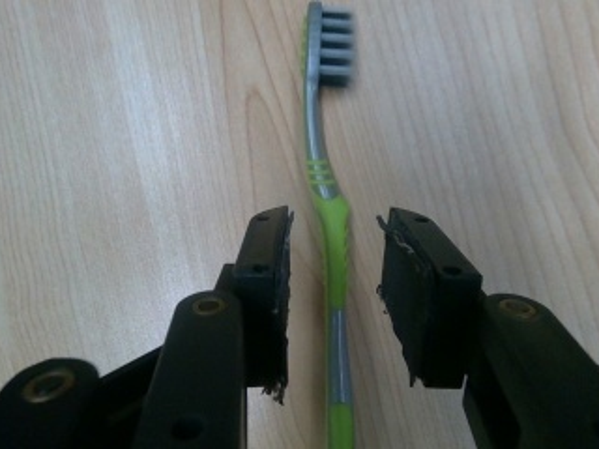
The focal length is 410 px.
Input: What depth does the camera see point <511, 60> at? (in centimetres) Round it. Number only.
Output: 15
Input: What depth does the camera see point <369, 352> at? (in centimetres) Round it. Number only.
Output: 15
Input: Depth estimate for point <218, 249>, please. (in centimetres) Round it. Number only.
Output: 15
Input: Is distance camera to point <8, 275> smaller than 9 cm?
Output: No.
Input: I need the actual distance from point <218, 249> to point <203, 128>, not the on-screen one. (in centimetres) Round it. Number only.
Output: 4
